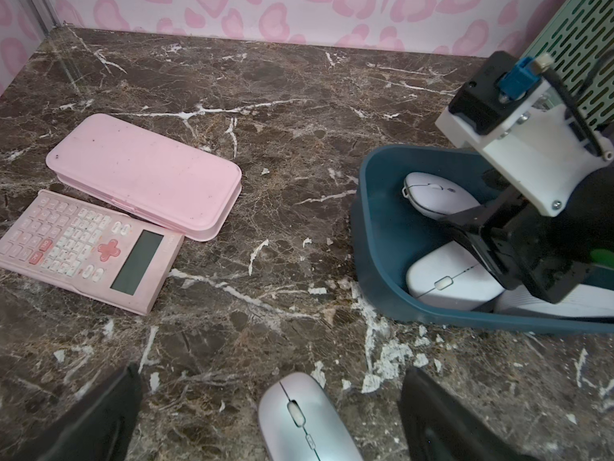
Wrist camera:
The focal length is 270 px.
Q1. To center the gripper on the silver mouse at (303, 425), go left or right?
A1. right

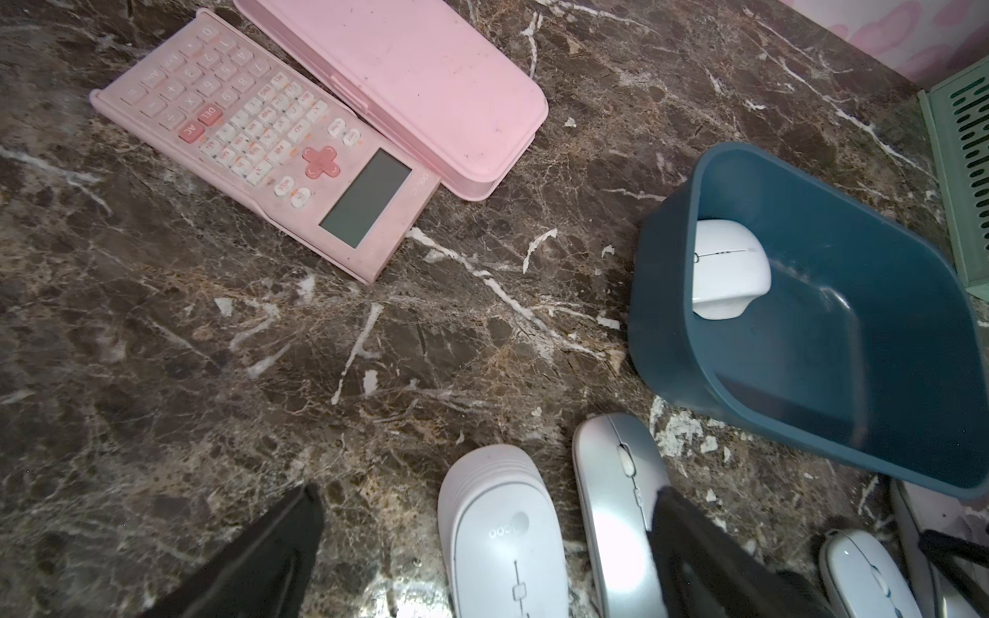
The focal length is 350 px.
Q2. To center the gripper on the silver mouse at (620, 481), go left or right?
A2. right

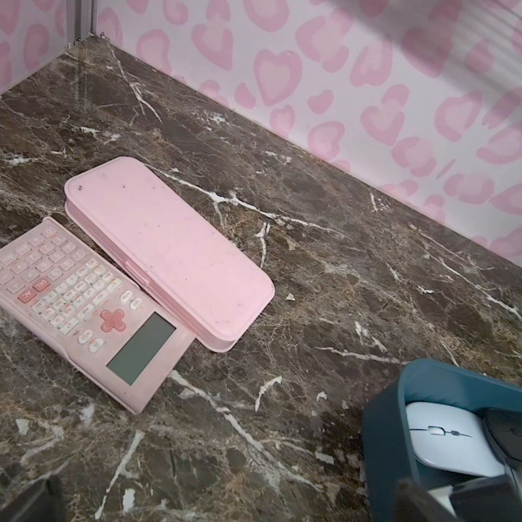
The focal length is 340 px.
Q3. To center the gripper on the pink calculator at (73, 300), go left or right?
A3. left

